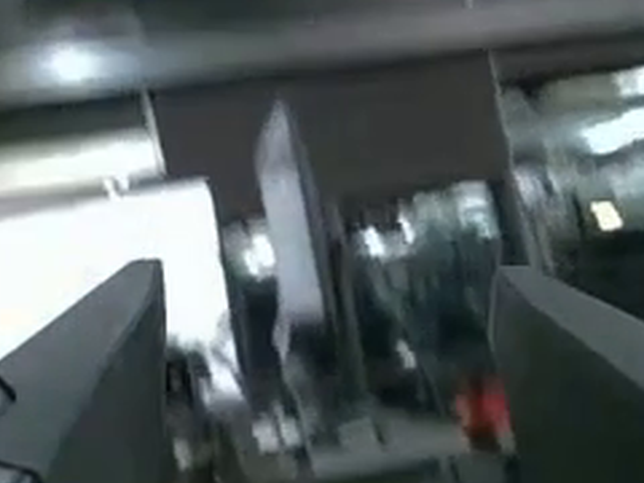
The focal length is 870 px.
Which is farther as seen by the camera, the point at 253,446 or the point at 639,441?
the point at 253,446

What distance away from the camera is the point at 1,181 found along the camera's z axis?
3.378 meters

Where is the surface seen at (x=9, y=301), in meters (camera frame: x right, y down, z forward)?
(-1.022, 0.194, 2.800)

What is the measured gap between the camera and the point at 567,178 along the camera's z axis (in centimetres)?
404.2

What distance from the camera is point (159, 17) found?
3.635 m

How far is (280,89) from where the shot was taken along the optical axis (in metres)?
3.721

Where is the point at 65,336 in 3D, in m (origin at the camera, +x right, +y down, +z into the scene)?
(-0.024, 0.009, 0.081)

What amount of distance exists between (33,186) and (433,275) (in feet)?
5.604

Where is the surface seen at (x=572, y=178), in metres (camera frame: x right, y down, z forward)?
(1.145, -0.299, 4.046)

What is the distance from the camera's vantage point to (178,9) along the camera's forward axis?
12.002 feet

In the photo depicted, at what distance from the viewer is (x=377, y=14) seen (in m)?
3.840

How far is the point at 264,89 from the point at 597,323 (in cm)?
368.7

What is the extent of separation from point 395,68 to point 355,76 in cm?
19.2

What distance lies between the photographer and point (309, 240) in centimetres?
146.1

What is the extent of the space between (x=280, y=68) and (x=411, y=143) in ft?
2.190

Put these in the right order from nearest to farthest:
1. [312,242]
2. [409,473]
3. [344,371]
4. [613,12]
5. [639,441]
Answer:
1. [639,441]
2. [409,473]
3. [312,242]
4. [344,371]
5. [613,12]

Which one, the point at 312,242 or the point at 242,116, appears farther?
the point at 242,116

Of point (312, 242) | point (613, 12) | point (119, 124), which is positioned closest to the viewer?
point (312, 242)

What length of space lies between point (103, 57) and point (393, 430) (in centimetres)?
269.7

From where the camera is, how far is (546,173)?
158.50 inches

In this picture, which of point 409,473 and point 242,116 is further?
point 242,116

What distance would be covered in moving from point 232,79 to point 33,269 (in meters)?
1.293

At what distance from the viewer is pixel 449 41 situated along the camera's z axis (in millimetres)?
3890
